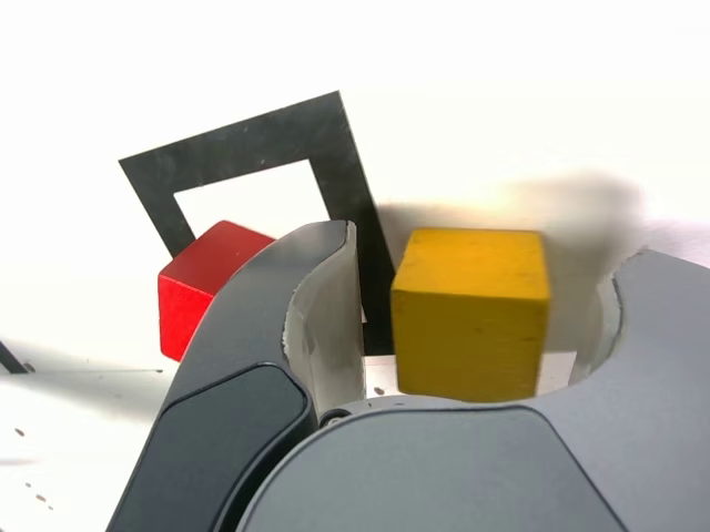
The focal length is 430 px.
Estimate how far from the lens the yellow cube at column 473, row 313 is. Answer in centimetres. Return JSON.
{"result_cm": 11.2}
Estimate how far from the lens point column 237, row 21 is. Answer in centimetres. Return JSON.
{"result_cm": 13.0}
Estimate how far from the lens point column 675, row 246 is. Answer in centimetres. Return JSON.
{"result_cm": 12.8}
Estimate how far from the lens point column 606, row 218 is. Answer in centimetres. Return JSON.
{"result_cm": 12.9}
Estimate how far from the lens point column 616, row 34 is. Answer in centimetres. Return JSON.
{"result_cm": 10.6}
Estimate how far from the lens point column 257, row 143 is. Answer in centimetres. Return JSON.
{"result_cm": 14.9}
